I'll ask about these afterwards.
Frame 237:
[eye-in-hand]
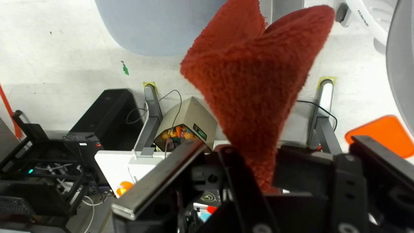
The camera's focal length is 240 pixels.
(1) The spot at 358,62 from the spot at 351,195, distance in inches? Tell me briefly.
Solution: I'd say 57.0 inches.
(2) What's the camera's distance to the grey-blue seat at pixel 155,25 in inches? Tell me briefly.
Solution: About 32.8 inches from the camera.
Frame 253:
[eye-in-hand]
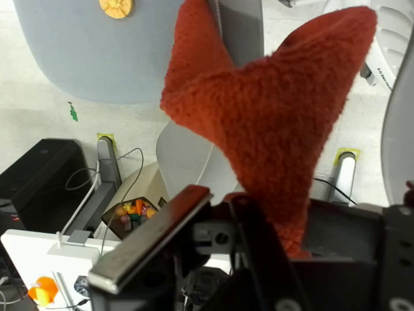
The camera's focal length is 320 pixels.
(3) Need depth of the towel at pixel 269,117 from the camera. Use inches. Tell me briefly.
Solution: It's 5.3 inches away.
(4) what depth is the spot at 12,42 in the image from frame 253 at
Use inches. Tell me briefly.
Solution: Roughly 51.9 inches.
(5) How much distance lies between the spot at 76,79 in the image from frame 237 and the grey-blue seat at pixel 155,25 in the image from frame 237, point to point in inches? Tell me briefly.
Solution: Close to 41.3 inches.
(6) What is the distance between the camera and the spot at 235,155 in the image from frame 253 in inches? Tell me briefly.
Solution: I'd estimate 5.6 inches.
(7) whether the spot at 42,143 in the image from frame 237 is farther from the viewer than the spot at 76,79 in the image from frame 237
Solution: yes
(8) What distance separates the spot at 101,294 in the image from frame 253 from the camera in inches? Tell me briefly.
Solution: Its depth is about 3.2 inches.
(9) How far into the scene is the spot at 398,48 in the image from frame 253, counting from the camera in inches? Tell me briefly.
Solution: The depth is 19.1 inches.
